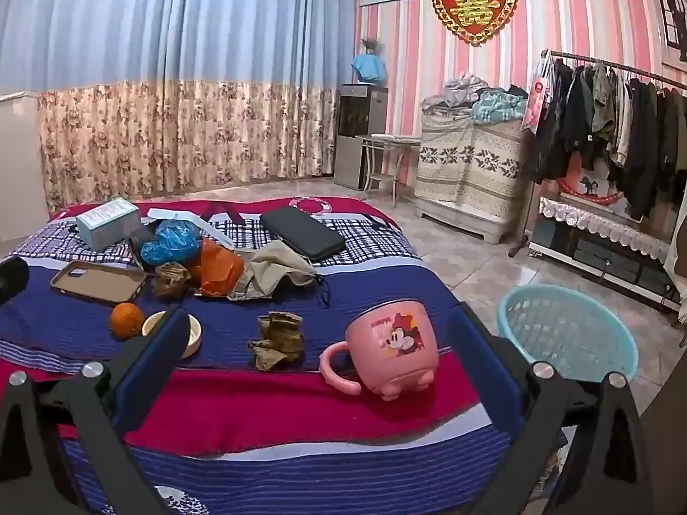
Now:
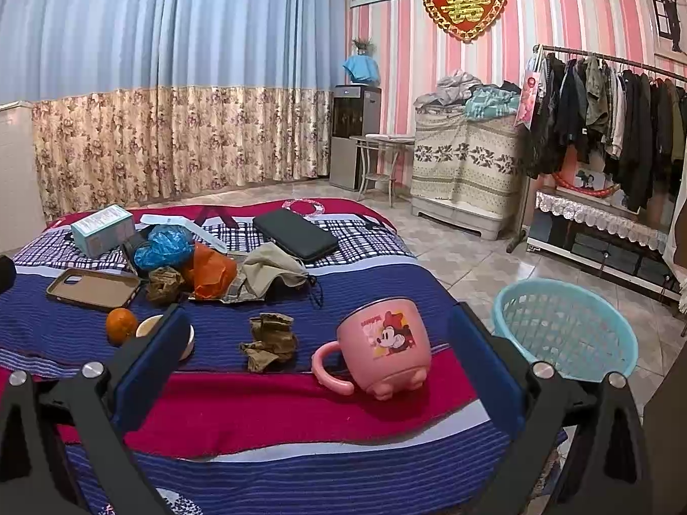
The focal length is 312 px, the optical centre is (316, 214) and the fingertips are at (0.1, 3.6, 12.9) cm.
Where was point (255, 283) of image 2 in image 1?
[263, 281]
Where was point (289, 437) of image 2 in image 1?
[296, 436]
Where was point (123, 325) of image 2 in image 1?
[128, 320]
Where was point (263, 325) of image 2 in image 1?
[272, 323]
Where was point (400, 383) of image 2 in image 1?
[407, 384]
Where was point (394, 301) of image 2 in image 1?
[404, 303]
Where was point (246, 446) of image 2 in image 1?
[252, 444]
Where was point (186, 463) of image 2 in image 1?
[191, 461]
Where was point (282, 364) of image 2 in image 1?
[289, 363]
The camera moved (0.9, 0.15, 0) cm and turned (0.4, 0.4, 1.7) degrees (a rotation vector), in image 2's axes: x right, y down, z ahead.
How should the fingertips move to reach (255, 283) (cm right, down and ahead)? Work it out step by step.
In image 1: (263, 281)
Lens distortion: small
Without the rotation = (263, 281) rotated by (-0.4, -0.4, -1.7) degrees = (263, 285)
Disparity in x = 263 − 255 = 8 px, too small to triangulate
Estimated depth ≈ 37.1 cm
Right of the camera ≈ -7.5 cm
Down from the camera ≈ 8.5 cm
From the fingertips = (right, down, depth) − fingertips = (-7.5, 8.5, 37.1) − (0.1, 3.6, 12.9) = (-7.6, 4.9, 24.2) cm
Would the fingertips close on that exact spot? no
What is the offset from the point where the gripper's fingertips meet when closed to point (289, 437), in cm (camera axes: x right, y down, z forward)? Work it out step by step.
In image 1: (296, 436)
Lens distortion: too large to triangulate
Estimated depth ≈ 19.1 cm
Right of the camera ≈ -2.0 cm
Down from the camera ≈ 16.9 cm
From the fingertips = (right, down, depth) − fingertips = (-2.0, 16.9, 19.1) − (0.1, 3.6, 12.9) = (-2.1, 13.3, 6.2) cm
Would the fingertips close on that exact spot? no
